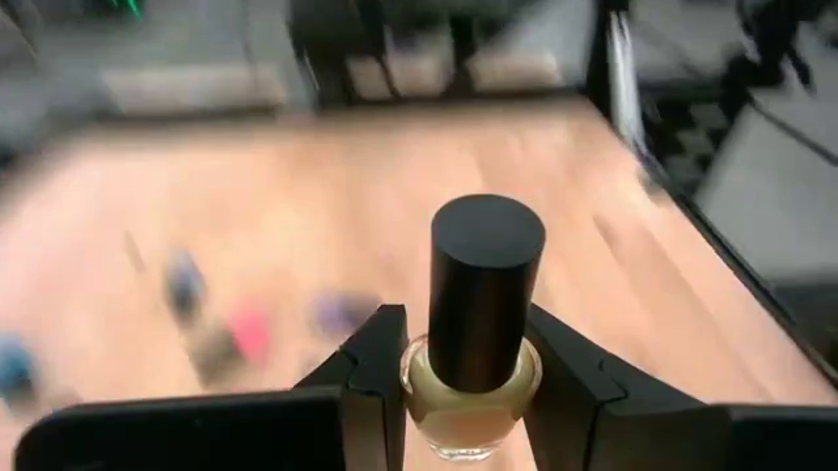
Q: If you slide a card upward over the picture from the bottom, which of the small bottle at [469, 364] or the dark cap at [487, 229] disappears sooner?
A: The small bottle.
Q: Which of the small bottle at [469, 364] or the dark cap at [487, 229] has the larger y coordinate if y increases downward in the image?
A: The small bottle.
